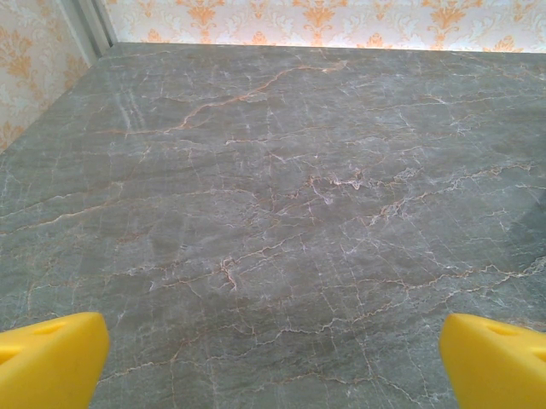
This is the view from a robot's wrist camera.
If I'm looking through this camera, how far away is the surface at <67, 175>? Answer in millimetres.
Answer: Approximately 263 mm.
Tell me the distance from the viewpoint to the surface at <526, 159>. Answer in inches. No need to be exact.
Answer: Its depth is about 10 in.
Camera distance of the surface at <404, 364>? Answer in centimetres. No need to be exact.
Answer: It's roughly 16 cm from the lens.
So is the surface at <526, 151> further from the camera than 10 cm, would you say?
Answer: yes
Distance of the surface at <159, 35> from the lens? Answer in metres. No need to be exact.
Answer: Close to 0.44 m.
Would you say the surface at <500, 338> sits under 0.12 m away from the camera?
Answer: yes
